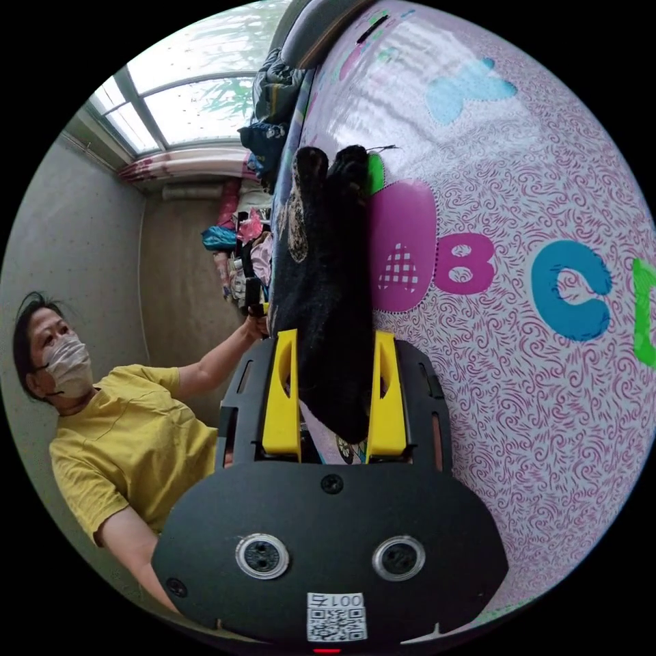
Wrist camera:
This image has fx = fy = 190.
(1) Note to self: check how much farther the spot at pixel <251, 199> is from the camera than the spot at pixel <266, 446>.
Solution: Approx. 6.2 feet.
